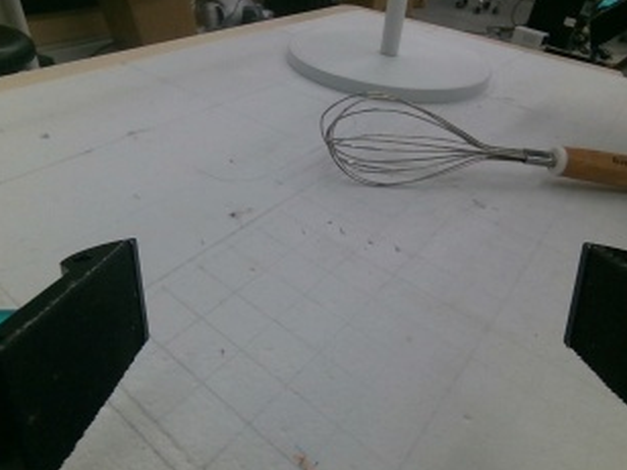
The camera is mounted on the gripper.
Operator: please estimate depth for the whisk at pixel 615,169
Answer in a sentence.
Robot: That's 28.0 cm.
Operator: Range to the point at 202,108? Tell me briefly.
Robot: Estimated at 34.4 cm.
Operator: How much farther than the point at 222,285 is the point at 365,57 from the camera? Tell me briefly.
Robot: Estimated 24.4 cm.
Operator: Please compute the straight-line distance between the whisk at pixel 615,169 and the point at 381,43. Answer in a sentence.
Robot: That's roughly 26.1 cm.
Operator: How far away does the point at 495,123 sit from the point where this was shot? Tell me briefly.
Robot: Around 37.0 cm.
